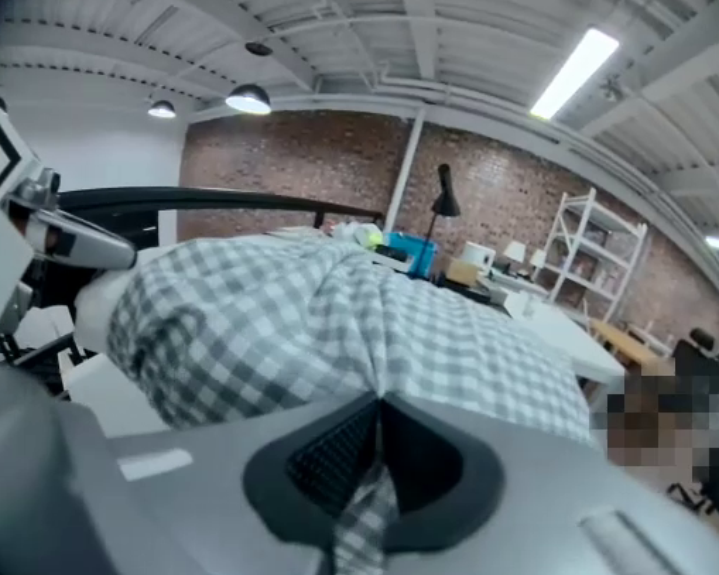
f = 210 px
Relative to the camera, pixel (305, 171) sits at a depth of 3.22 metres.
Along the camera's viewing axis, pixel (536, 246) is 2.28 metres out.
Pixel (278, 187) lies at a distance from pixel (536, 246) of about 4.12 metres.
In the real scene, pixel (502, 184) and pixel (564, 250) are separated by 1.24 metres, point to point.
